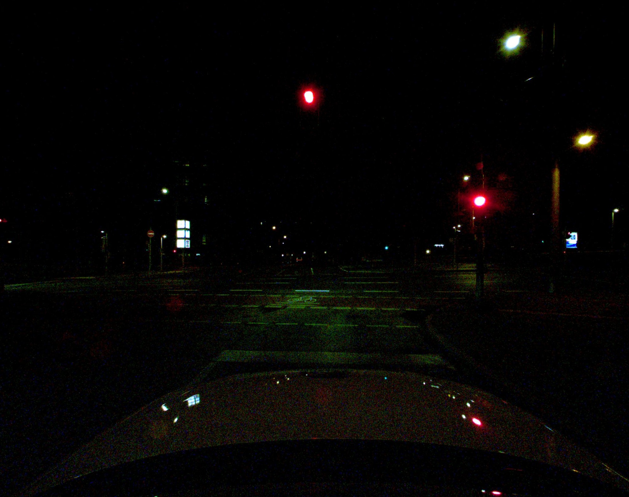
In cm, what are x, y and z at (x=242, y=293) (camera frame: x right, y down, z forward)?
(-293, 182, 1264)

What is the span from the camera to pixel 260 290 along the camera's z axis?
532 inches

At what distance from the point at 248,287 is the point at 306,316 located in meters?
7.36

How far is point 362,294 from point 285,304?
3.72 m

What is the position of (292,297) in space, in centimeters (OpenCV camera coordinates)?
(-78, 178, 1115)

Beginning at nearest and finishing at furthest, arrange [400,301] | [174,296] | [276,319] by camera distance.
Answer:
[276,319] < [400,301] < [174,296]

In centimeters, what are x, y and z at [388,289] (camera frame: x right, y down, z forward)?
(331, 182, 1369)

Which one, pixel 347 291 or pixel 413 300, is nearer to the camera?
pixel 413 300

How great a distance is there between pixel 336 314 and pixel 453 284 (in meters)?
9.88

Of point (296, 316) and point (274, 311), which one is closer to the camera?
point (296, 316)

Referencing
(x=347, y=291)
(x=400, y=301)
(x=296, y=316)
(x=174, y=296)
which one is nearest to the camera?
(x=296, y=316)

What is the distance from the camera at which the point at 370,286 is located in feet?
48.5

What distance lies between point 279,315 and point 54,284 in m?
22.7

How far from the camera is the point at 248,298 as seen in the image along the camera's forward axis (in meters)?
11.2

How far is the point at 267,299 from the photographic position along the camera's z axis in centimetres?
1077

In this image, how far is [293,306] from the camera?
9.24m

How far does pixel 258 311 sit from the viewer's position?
27.7ft

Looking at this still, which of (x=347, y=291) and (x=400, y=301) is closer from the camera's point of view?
(x=400, y=301)

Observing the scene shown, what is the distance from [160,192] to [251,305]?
196 ft

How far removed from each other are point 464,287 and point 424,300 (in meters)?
4.99

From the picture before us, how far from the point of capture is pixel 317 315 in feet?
25.7

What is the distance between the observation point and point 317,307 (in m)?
9.08

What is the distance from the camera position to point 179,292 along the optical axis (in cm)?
1356
